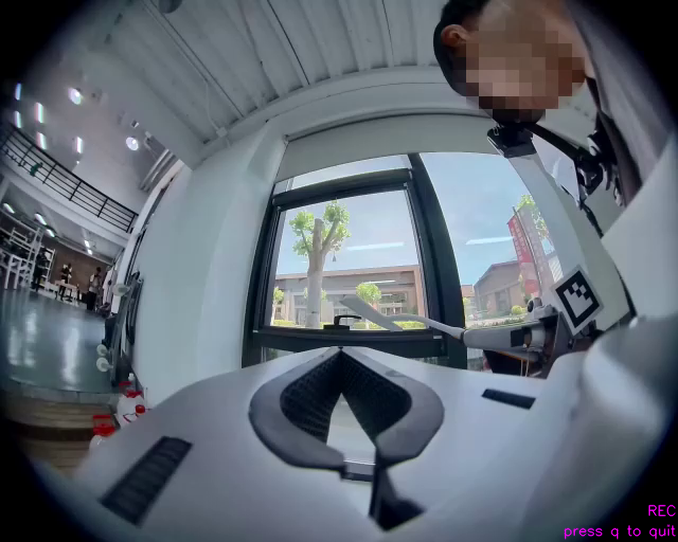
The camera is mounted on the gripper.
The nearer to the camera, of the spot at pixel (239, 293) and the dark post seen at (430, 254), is the dark post seen at (430, 254).
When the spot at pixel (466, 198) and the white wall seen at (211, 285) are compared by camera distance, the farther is the spot at pixel (466, 198).
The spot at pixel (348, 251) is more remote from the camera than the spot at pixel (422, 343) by 29.9 cm.
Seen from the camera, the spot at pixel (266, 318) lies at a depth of 85.5 cm.
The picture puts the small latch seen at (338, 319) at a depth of 73.8 cm.
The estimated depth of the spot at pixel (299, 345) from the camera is 71.3 cm.
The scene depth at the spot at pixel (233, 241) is 75.9 cm.
